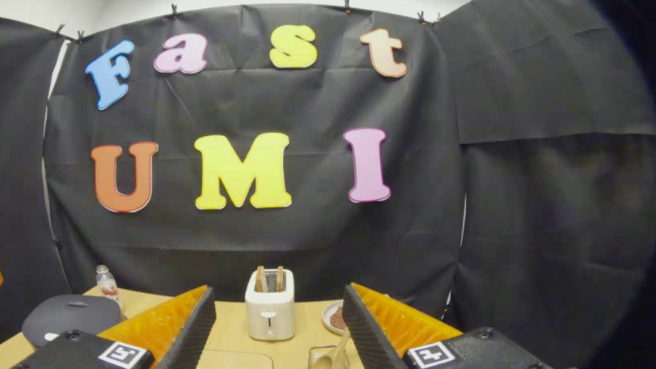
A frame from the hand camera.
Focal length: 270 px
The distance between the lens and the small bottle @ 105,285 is 492 mm.
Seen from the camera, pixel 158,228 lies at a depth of 797 mm.
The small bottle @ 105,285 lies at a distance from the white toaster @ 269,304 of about 511 mm.
